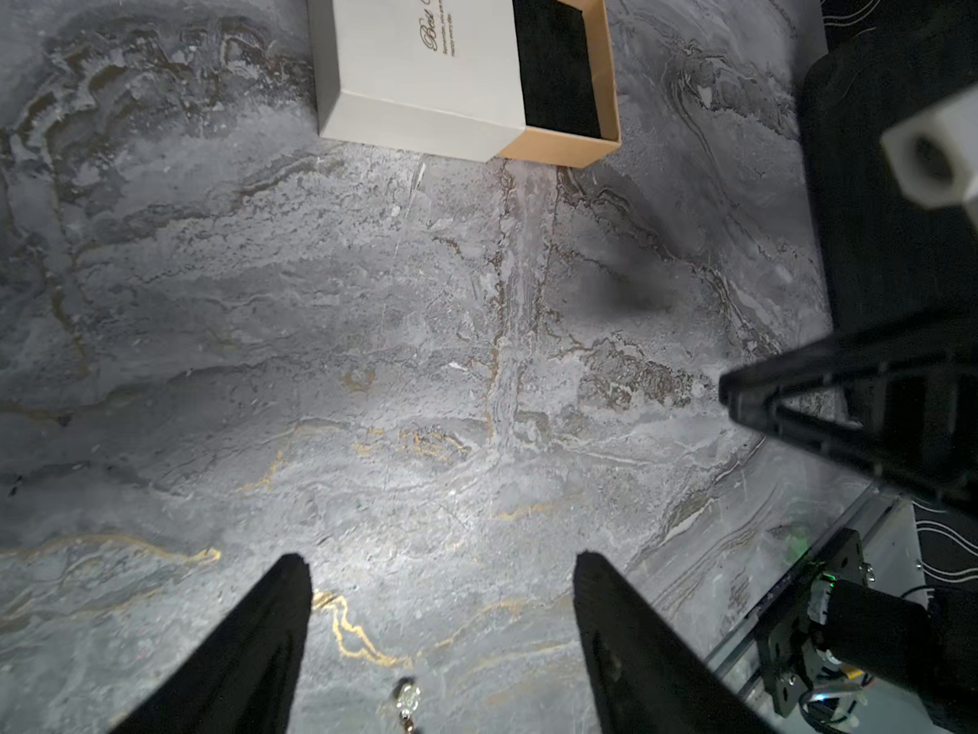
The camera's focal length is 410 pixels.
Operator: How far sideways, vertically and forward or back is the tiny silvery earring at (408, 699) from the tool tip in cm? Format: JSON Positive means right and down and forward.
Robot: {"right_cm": -1.7, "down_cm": 13.6, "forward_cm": 3.9}
